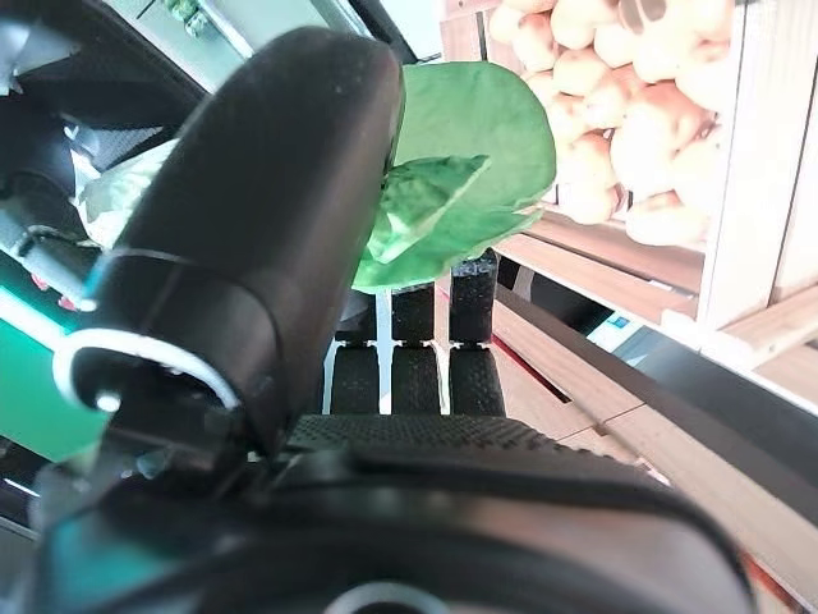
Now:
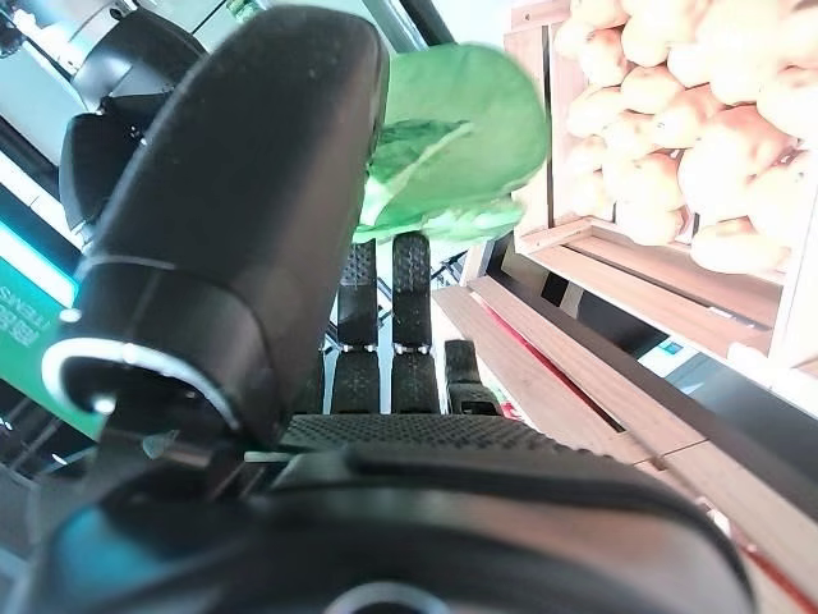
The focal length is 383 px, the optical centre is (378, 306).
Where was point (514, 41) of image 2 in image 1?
[450, 28]
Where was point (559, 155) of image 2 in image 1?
hidden
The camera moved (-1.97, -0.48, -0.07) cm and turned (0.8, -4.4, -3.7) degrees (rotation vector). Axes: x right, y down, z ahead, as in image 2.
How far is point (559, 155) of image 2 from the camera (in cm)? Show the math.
Match in image 1: hidden, so can't triangulate
Estimated depth ≈ 60.5 cm
